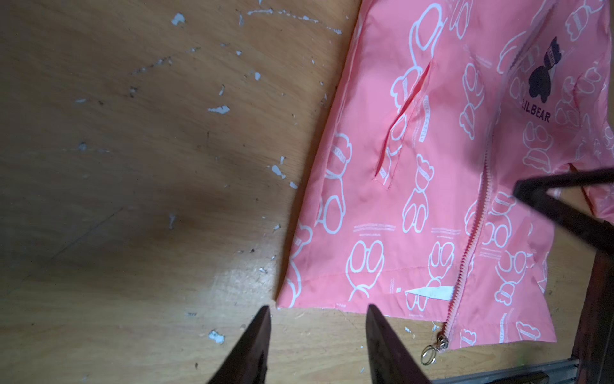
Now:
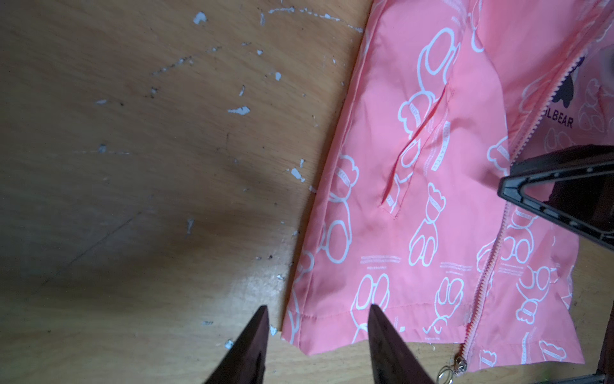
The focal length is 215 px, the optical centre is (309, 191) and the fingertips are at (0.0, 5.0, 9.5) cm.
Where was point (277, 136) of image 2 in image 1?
[257, 134]
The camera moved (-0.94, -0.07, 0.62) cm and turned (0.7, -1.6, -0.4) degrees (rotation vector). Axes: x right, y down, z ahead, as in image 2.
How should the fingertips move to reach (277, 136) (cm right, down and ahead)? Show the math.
Match in image 1: (257, 134)
Lens distortion: small
Without the rotation = (257, 134) rotated by (-0.7, 1.6, 0.4) degrees = (264, 137)
Disparity in x = 264 - 277 = -13 px
Pixels from centre = 264 - 309 = -45 px
Depth = (focal length × move right - pixels from centre × move ahead) / disparity = (215 × (-0.94) - (-45) × 0.62) / (-13) = (-202.1 - (-27.9)) / (-13) = -174.2 / (-13) = 13.4 cm
Right of the camera ≈ -2.0 cm
Down from the camera ≈ -3.2 cm
From the fingertips = (right, down, depth) - fingertips = (-2.0, -3.2, 13.4) - (0.0, 5.0, 9.5) = (-2.0, -8.2, 3.9) cm
Is that point where the fingertips would close? no
